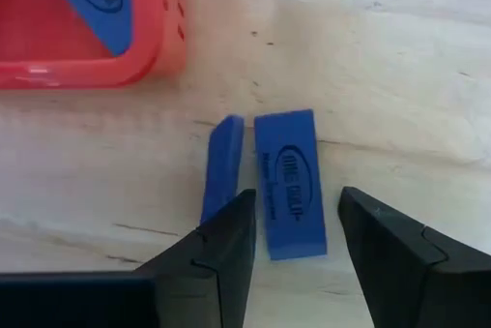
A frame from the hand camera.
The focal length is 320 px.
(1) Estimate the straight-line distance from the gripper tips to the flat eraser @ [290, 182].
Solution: 0.5 inches
